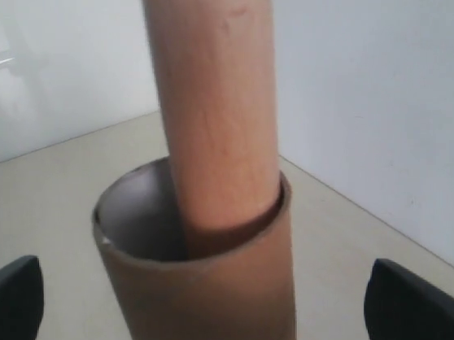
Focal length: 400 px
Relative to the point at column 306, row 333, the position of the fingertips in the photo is higher.
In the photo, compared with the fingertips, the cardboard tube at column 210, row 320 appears lower.
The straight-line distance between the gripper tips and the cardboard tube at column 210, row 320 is 3 cm.
